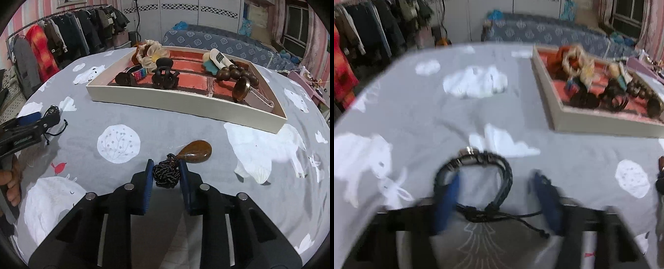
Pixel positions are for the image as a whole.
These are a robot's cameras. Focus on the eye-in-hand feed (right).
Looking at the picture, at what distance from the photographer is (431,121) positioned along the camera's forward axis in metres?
0.18

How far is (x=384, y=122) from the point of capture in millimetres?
180

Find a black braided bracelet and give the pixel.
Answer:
[476, 183]

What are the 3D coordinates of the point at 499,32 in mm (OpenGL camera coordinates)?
(5, 880, -1106)

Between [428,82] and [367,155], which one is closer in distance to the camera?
[367,155]

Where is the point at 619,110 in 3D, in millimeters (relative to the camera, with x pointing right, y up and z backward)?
(206, 40, -197)

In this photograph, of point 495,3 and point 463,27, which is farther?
point 463,27

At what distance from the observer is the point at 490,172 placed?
5.41 inches

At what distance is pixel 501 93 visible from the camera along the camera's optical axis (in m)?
0.22

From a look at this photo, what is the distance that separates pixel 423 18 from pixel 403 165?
2.40 m

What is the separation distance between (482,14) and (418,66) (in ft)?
10.14

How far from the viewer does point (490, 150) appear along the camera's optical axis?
0.15 metres

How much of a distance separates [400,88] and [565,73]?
12.34 inches

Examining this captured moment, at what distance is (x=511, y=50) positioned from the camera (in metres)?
0.36

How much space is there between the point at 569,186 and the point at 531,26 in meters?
1.39

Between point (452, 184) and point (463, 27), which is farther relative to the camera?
point (463, 27)

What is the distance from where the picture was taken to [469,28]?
2584 mm

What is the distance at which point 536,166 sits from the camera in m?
0.14
